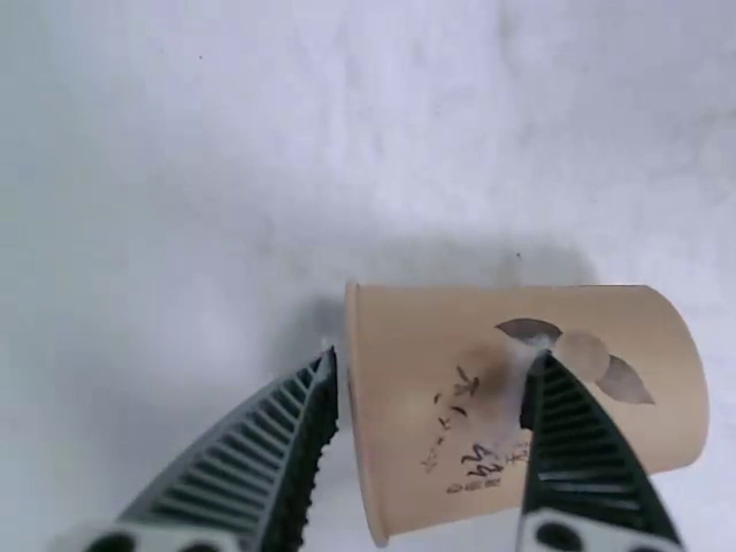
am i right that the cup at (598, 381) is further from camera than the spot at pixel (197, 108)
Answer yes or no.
No.
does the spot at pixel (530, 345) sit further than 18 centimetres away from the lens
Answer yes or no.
No.
